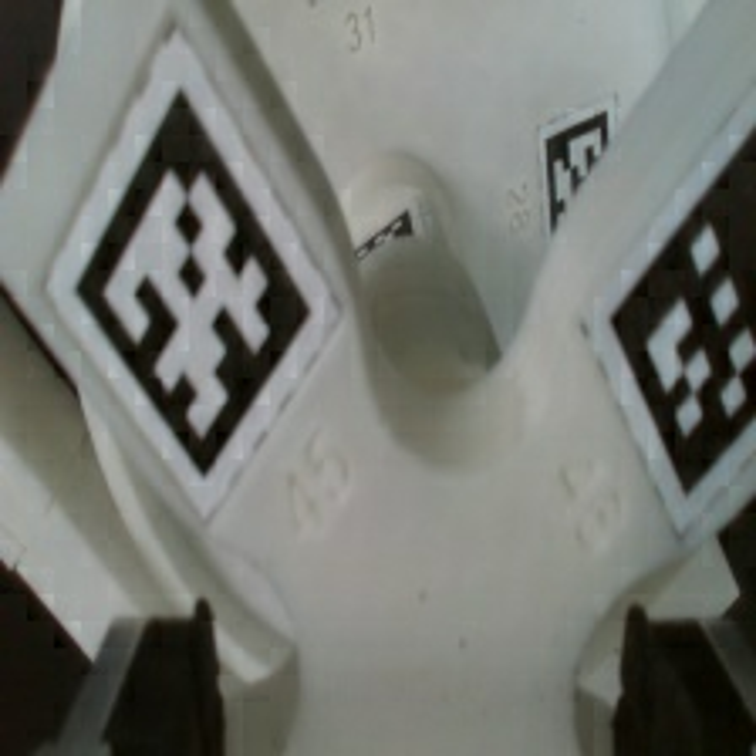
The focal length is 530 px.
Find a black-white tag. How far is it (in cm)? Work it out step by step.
Location: (183, 278)
Endpoints: (79, 339), (287, 220)
Size in pixels = √((287 − 79)² + (339 − 220)²) = 240 px
Physical size ≈ 2.7 cm
Depth = focal length × physical size ÷ size in pixels = 530 × 2.7 ÷ 240 = 6.0 cm
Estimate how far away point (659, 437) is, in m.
0.069
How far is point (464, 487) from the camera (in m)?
0.067
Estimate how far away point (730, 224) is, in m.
0.063
